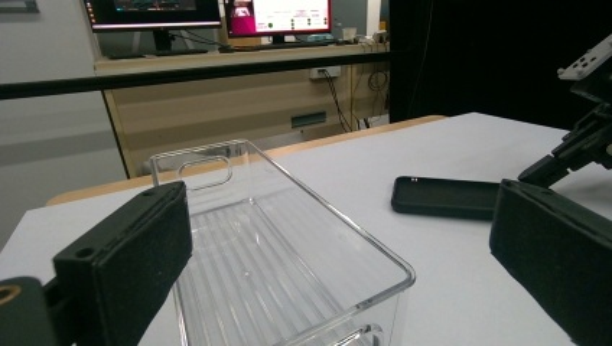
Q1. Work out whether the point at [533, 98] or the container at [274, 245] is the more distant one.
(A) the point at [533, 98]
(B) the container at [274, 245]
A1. A

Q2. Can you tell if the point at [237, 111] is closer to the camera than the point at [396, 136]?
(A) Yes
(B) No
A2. B

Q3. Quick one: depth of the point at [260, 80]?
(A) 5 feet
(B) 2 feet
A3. A

